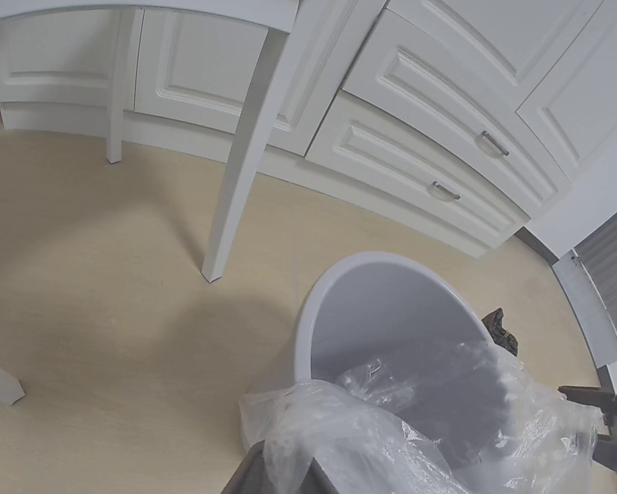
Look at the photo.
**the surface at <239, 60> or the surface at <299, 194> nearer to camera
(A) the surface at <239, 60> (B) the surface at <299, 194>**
A

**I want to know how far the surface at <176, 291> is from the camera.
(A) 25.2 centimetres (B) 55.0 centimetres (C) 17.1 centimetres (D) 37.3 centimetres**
D

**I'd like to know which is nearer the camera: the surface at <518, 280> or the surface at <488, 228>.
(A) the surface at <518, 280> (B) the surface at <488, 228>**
B

